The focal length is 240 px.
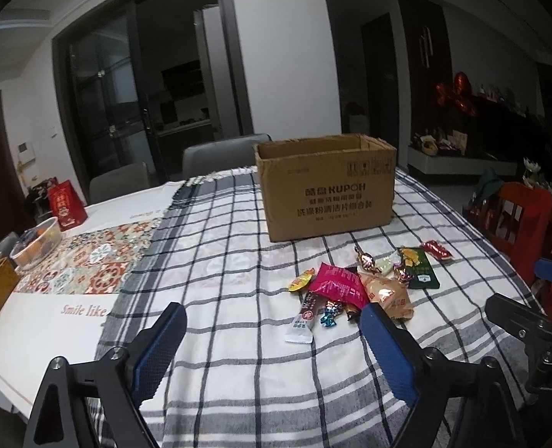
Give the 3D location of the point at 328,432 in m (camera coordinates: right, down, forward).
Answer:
(0.049, 0.188, 0.149)

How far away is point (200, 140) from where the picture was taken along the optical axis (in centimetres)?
325.5

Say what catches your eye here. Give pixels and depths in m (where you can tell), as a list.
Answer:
- open cardboard box [326, 192]: 0.369 m
- green bag [419, 266]: 0.297 m
- tan bag [388, 296]: 0.236 m
- snack bowl [37, 242]
- patterned runner [83, 259]: 0.463 m
- white stick pack [305, 317]: 0.257 m

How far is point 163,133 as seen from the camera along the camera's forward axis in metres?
3.114

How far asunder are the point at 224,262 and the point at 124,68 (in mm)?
1813

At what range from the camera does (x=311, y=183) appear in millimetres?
359

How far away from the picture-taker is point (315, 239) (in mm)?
413

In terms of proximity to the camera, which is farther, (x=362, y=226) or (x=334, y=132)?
(x=334, y=132)

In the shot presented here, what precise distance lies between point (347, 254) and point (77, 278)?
0.580m

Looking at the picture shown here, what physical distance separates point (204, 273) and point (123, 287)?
16.2 cm

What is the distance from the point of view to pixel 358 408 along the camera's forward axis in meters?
0.165

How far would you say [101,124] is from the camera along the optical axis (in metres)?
1.400

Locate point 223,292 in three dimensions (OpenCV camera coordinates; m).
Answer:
(-0.076, 0.099, 0.329)

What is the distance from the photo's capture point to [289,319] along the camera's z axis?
276 mm

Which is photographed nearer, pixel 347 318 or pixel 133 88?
pixel 347 318

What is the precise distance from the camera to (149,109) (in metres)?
1.417

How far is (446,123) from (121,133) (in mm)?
3250
